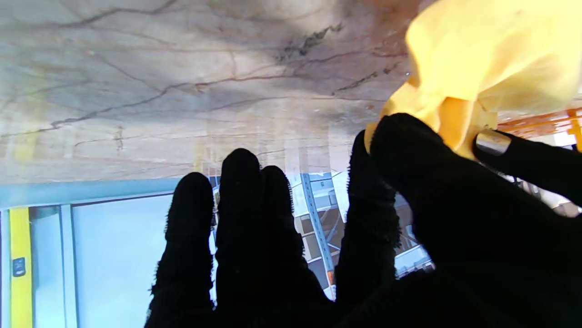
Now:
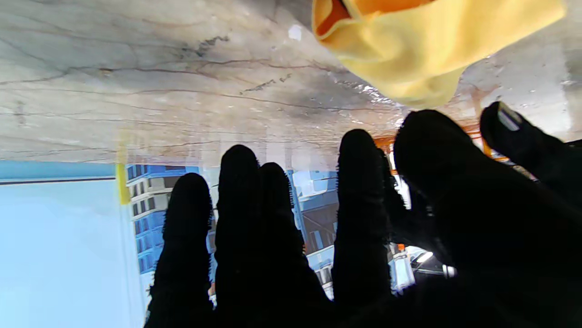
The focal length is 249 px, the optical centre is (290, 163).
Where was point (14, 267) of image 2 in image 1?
[116, 278]
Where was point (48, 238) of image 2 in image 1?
[142, 251]
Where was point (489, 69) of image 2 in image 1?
out of view
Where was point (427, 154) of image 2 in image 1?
on the gripper
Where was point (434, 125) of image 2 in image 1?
on the gripper
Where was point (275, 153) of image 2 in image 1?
[347, 156]
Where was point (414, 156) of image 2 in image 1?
on the gripper
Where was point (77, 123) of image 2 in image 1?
[167, 142]
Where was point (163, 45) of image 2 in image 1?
[266, 46]
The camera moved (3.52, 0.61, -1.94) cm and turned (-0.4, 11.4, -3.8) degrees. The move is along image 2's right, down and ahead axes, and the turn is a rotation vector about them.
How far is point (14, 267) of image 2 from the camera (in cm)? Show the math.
In image 1: (116, 278)
Lens distortion: too large to triangulate
Depth ≈ 29.1 cm
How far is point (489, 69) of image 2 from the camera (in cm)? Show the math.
In image 1: out of view, so can't triangulate
Depth ≈ 18.3 cm
